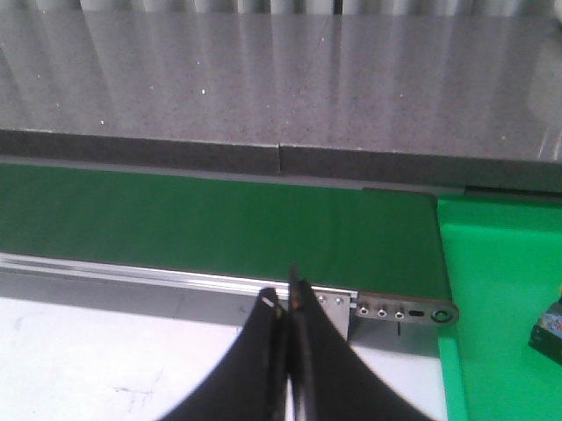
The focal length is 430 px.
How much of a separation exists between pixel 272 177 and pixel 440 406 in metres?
0.310

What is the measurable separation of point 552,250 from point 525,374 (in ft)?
0.595

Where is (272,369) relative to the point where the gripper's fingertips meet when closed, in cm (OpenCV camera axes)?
(-0.4, -0.2, -4.0)

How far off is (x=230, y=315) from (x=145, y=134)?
0.262 m

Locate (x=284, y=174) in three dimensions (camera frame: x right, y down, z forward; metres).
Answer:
(0.007, -0.033, 0.545)

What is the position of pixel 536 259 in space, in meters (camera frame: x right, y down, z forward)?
(0.286, 0.065, 0.482)

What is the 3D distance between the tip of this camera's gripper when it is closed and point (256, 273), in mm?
273

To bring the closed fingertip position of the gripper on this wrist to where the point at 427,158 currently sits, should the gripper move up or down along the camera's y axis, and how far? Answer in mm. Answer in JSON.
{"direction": "up", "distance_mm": 80}

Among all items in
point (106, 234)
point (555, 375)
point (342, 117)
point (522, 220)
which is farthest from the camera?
point (342, 117)

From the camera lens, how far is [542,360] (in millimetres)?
381

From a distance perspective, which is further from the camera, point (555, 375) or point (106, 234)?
point (106, 234)

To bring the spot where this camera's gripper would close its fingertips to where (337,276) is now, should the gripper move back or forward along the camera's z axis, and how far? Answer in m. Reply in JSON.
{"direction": "forward", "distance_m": 0.263}

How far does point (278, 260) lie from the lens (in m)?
0.399

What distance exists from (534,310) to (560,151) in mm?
185

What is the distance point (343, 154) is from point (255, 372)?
17.89 inches

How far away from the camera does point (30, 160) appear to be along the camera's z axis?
23.76 inches

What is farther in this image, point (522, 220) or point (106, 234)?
point (522, 220)

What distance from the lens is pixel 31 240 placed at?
0.433 metres

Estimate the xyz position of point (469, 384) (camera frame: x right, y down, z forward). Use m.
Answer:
(0.161, 0.155, 0.367)

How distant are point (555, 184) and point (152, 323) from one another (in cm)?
45.7

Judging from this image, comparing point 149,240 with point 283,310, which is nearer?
point 283,310

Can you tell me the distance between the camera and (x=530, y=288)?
44.9 centimetres

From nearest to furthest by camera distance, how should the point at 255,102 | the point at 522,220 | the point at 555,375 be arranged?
the point at 555,375 < the point at 522,220 < the point at 255,102

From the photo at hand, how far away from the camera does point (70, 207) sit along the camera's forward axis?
18.60 inches

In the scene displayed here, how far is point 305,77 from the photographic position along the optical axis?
0.701 m

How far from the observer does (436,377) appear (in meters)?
0.374

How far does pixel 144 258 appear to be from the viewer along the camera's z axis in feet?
1.335
